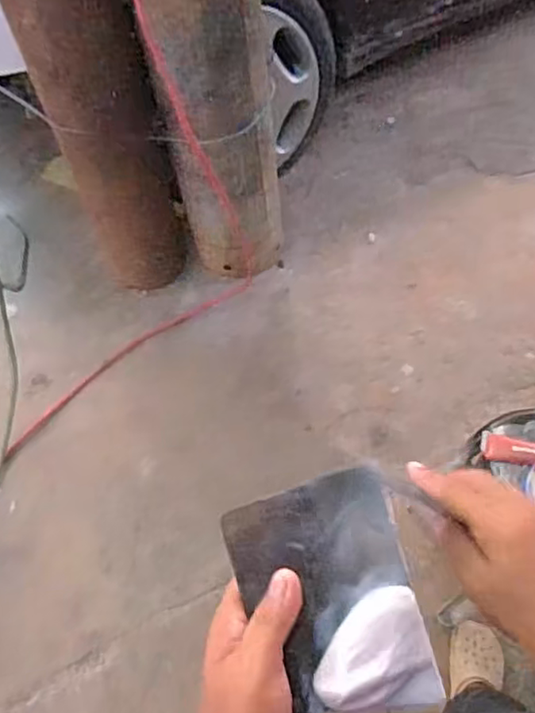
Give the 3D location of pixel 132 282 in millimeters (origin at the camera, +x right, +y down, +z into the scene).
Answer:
(-373, -182, 1875)

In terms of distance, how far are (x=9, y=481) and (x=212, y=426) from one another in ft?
1.73

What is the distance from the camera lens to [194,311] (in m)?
1.79

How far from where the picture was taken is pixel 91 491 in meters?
1.61

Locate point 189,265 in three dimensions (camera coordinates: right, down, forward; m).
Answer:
(-0.210, -0.226, 1.851)

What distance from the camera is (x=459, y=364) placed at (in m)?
1.73

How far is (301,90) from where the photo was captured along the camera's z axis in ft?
6.28

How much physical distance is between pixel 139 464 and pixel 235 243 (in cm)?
63.3

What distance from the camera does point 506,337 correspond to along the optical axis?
1.69 metres

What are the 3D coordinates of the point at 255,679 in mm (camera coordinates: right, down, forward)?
(-6, 174, 312)

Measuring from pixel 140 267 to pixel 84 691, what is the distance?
108.5 cm

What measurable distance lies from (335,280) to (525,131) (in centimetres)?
85.2

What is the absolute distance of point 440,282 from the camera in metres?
1.75

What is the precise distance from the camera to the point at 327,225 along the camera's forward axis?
216.9 cm

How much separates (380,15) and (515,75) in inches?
17.83

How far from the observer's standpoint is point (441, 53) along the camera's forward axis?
2.06m

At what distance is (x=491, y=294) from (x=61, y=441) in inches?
46.96

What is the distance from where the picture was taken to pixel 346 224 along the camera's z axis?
2.06 metres
